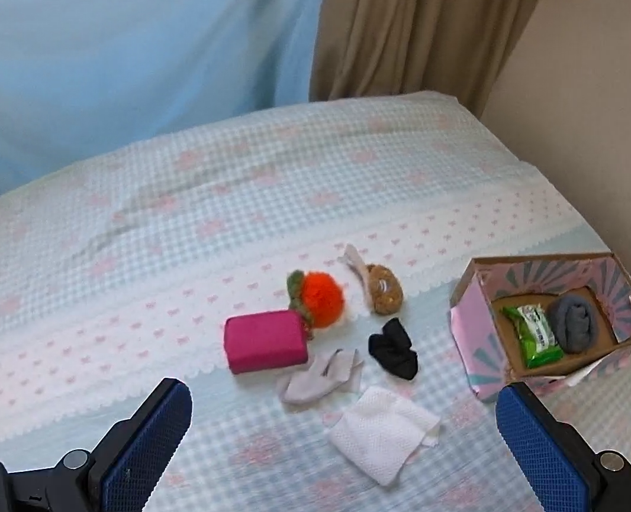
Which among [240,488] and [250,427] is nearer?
[240,488]

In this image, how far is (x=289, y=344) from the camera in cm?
42.8

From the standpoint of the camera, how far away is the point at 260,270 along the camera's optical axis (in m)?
0.536

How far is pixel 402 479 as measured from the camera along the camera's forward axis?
0.357 meters

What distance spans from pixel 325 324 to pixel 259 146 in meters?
0.390

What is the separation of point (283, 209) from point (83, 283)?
35.7 centimetres

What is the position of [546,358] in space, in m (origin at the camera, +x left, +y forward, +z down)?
(-0.332, 0.438, 0.144)

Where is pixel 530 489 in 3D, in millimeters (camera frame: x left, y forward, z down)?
(-268, 333, 294)

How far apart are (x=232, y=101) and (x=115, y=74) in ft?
1.168

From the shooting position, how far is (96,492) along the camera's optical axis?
5.7 cm

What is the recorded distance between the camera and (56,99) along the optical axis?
2.309 ft

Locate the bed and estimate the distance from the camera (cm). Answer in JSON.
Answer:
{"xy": [168, 226], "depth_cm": 58.0}

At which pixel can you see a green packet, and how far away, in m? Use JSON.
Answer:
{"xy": [535, 335], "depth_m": 0.444}

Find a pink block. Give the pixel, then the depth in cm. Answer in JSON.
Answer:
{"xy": [266, 341], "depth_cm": 42.6}

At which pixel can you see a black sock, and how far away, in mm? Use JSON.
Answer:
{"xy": [393, 356], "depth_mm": 445}

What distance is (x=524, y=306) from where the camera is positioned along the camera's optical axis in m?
0.478

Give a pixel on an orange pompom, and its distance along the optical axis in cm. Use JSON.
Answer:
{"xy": [322, 300], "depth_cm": 46.5}

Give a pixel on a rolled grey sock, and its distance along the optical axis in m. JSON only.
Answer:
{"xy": [573, 323], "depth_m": 0.438}

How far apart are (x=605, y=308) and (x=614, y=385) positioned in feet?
0.470

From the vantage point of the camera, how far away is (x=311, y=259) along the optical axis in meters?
0.555

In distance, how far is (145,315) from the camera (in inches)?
18.62

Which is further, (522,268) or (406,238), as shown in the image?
(406,238)

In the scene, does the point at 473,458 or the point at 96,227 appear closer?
the point at 473,458
